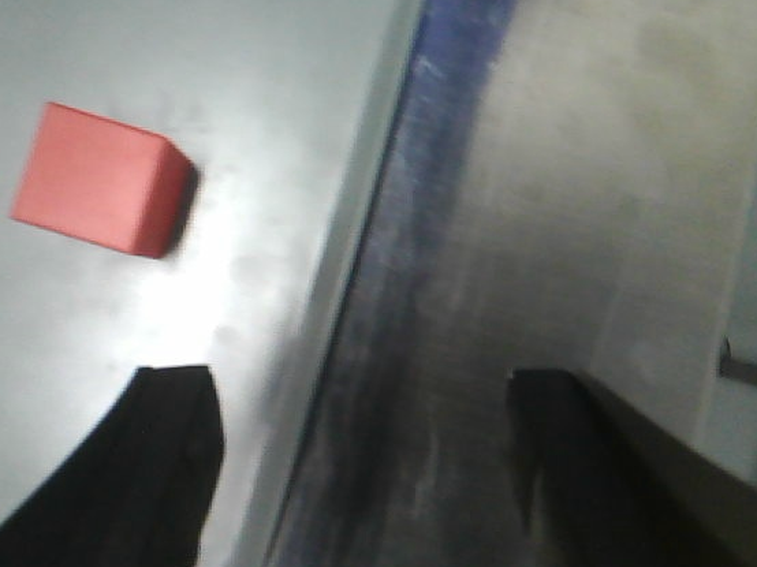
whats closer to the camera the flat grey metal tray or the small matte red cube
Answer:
small matte red cube
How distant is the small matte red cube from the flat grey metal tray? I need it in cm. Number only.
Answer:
7.0
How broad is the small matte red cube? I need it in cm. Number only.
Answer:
3.5
